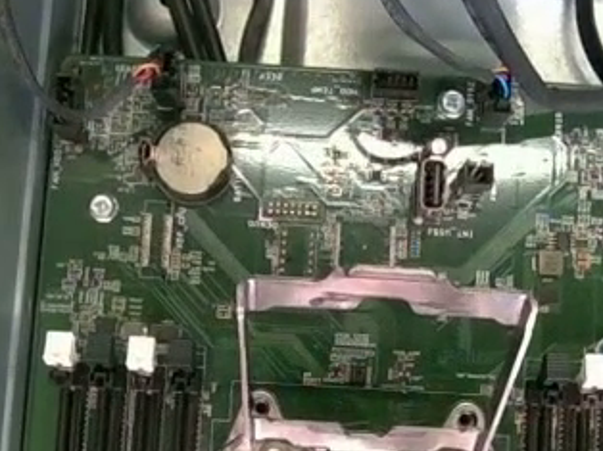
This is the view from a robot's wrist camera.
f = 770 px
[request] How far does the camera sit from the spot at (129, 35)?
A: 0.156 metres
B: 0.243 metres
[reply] B: 0.243 metres
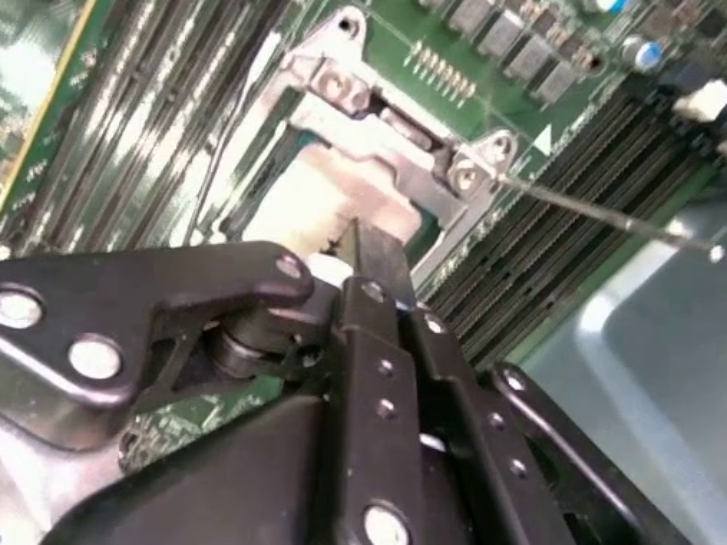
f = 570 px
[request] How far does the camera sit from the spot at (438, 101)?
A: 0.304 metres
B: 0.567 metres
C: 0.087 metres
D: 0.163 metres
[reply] D: 0.163 metres
